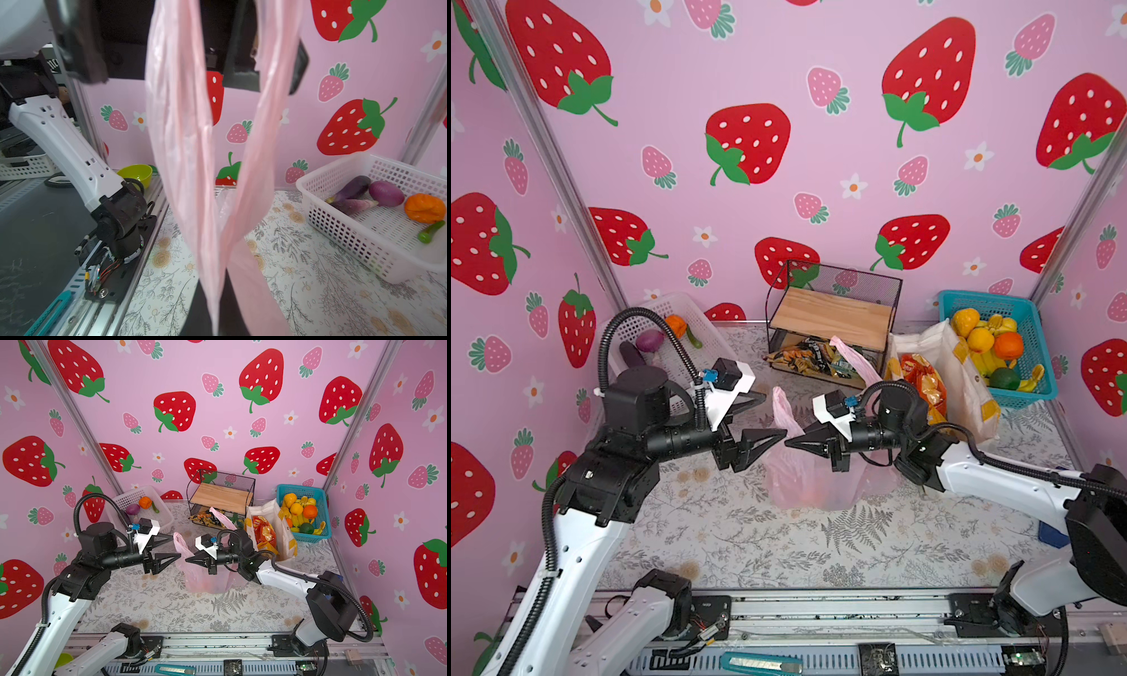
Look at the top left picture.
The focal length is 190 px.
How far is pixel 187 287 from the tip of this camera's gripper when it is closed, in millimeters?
318

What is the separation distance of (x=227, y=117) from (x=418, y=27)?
500 mm

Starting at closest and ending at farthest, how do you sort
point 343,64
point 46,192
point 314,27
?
point 314,27 → point 343,64 → point 46,192

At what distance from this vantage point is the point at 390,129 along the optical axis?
58.7 cm

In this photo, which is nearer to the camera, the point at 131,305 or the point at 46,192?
the point at 131,305

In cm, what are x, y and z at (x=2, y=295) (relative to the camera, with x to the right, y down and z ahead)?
(-40.8, 22.0, 33.2)

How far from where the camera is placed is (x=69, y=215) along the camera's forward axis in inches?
19.70

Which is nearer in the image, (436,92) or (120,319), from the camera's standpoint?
(120,319)

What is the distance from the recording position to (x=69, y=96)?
0.551m

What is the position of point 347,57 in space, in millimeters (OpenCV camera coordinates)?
(321, -269, 501)

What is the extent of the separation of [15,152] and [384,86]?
46.00 inches

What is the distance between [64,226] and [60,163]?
10.40 inches

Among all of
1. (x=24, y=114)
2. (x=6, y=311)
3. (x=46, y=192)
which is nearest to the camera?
(x=24, y=114)

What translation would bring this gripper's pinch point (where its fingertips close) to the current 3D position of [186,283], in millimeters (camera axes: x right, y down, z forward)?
(-68, 161, 271)

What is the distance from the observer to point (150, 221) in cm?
48.1

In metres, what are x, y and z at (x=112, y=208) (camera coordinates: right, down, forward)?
(-0.192, 0.064, 0.316)

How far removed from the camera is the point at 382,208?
0.541m

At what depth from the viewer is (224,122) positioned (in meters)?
0.589

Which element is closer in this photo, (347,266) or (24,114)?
(24,114)

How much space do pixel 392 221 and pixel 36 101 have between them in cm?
79.5

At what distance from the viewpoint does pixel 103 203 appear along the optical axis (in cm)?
30.7

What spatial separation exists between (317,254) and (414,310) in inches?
6.17

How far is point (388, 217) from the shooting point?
1.693 ft

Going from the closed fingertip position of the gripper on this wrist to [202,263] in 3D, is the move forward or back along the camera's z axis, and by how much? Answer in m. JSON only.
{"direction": "back", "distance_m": 0.024}

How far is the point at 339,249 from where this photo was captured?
17.36 inches

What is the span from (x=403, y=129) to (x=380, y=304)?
1.584 ft

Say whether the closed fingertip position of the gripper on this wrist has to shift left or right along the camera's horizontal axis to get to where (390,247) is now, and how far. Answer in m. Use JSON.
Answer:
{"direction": "right", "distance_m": 0.275}
